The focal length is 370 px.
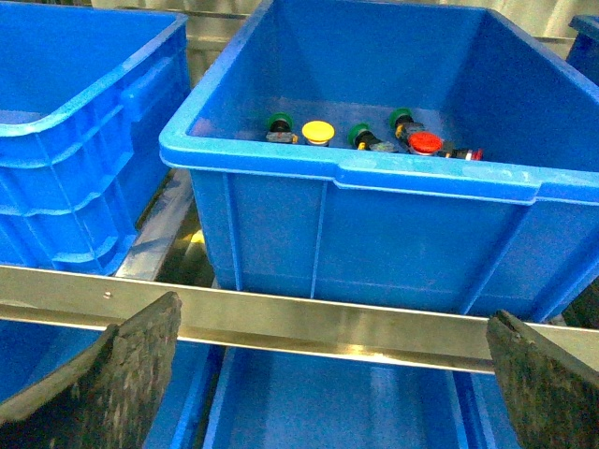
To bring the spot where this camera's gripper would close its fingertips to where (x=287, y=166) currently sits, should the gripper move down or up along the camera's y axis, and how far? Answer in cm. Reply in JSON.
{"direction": "up", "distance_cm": 6.0}

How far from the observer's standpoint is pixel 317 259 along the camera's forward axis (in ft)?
0.966

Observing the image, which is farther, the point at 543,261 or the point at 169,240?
the point at 169,240

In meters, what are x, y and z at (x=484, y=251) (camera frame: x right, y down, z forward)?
(0.137, 0.016, 0.271)

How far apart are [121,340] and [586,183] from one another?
0.838 feet

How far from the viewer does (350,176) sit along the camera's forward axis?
0.730 feet

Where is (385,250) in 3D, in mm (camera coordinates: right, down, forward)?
(67, 16, 284)

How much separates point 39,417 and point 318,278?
0.263 meters

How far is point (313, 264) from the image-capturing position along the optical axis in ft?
0.999

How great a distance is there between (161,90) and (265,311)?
0.903 feet

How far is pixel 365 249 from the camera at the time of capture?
286 mm

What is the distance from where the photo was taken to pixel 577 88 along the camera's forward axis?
344mm

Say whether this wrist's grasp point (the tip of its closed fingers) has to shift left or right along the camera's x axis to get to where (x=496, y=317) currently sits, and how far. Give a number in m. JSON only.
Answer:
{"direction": "right", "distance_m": 0.045}

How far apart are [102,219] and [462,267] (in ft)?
1.014

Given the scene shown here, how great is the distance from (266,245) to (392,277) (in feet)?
0.351

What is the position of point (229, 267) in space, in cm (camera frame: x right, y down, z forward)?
(-5.7, 3.3, 31.9)

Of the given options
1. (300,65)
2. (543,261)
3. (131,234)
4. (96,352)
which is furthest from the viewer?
(300,65)

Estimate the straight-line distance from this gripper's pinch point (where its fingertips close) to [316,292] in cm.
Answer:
23.1

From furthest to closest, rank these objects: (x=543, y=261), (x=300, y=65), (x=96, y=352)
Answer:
(x=300, y=65) → (x=543, y=261) → (x=96, y=352)

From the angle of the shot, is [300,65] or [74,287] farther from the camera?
[300,65]

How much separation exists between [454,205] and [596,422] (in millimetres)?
187

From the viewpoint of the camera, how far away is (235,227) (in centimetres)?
27.8

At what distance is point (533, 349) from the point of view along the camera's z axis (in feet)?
0.277

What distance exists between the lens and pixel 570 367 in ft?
0.251

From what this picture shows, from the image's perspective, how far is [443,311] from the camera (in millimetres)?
332

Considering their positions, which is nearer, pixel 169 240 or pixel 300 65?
pixel 169 240

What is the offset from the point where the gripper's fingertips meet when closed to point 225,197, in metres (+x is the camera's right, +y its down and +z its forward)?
(-0.059, -0.043, 0.156)
